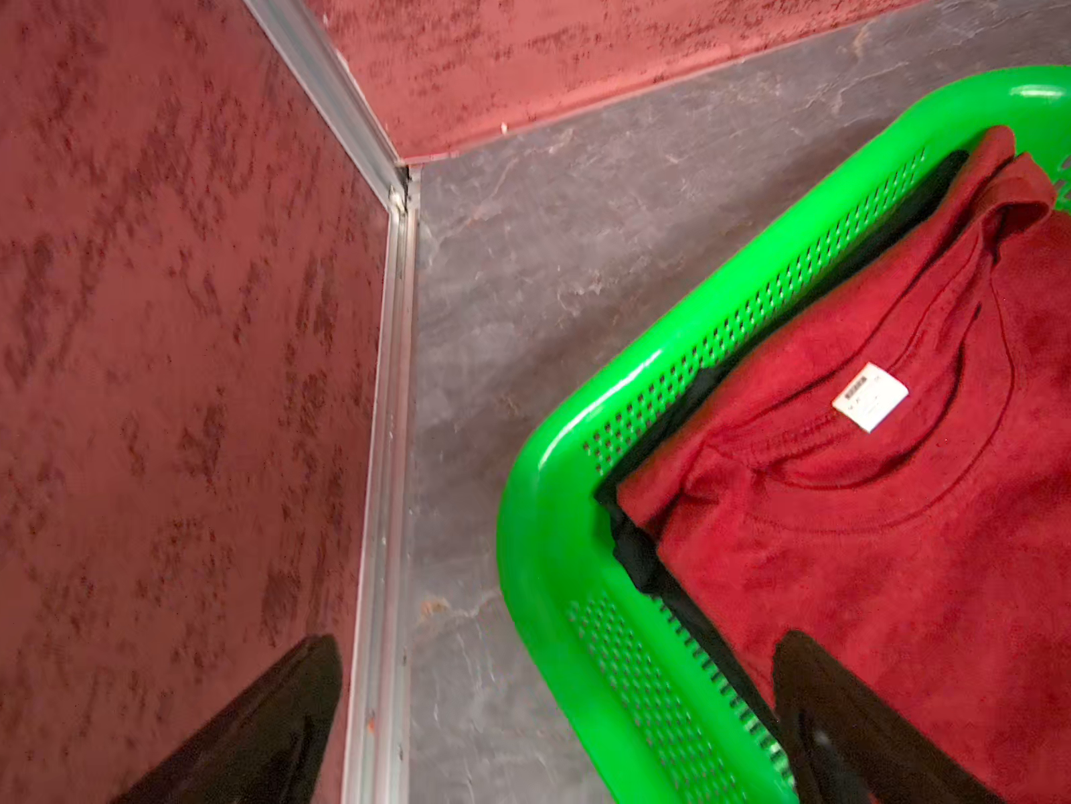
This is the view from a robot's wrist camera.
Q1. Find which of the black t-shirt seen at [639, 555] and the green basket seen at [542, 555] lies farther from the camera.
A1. The black t-shirt is deeper.

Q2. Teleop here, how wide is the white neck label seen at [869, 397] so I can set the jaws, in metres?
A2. Close to 0.028 metres.

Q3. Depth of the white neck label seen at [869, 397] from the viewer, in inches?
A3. It's roughly 8.6 inches from the lens.

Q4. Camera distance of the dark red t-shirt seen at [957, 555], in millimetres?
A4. It's about 197 millimetres away.

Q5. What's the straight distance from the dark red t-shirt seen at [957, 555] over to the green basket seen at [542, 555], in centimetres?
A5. Just about 18.3 centimetres.

